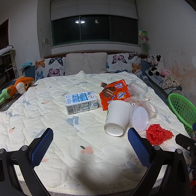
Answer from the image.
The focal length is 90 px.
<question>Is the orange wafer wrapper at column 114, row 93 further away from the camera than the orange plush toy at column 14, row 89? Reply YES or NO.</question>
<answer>NO</answer>
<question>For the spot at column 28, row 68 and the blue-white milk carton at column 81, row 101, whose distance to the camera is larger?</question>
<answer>spot at column 28, row 68</answer>
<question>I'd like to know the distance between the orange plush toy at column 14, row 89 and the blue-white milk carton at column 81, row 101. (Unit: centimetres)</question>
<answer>47.3</answer>
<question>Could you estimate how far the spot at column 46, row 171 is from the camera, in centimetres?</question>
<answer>13.0</answer>
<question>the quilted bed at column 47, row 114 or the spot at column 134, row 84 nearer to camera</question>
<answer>quilted bed at column 47, row 114</answer>
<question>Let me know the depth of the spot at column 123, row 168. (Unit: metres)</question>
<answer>0.152</answer>
